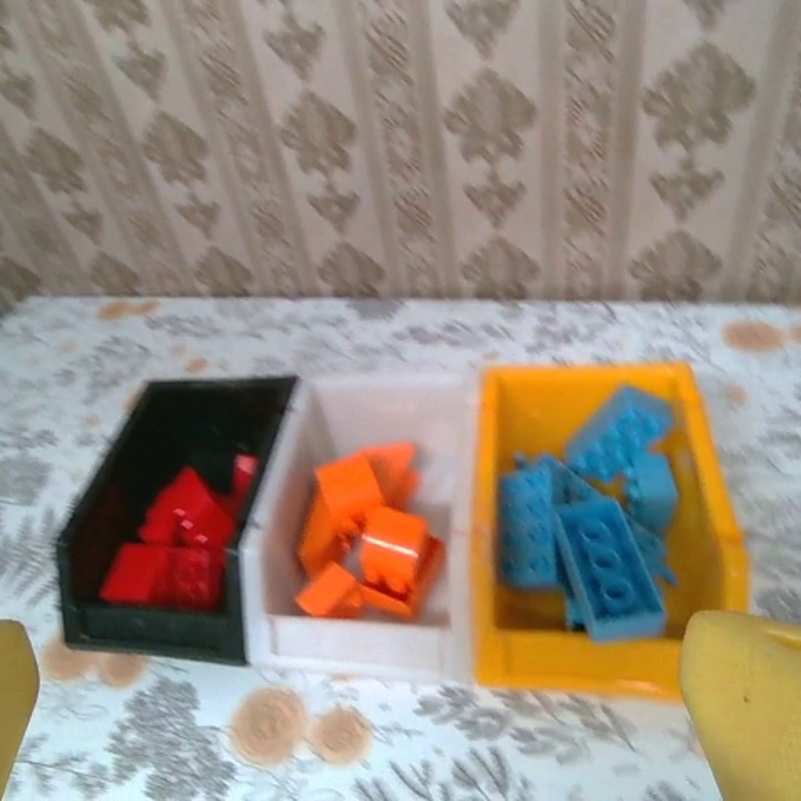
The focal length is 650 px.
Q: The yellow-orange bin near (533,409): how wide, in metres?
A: 0.121 metres.
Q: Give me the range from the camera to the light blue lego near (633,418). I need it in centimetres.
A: 37.1 centimetres.
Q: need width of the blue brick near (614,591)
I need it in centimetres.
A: 3.7 centimetres.
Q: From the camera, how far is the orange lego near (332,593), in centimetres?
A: 36.5 centimetres.
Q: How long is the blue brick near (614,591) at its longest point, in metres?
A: 0.067 metres.
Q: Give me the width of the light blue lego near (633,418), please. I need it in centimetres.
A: 3.4 centimetres.
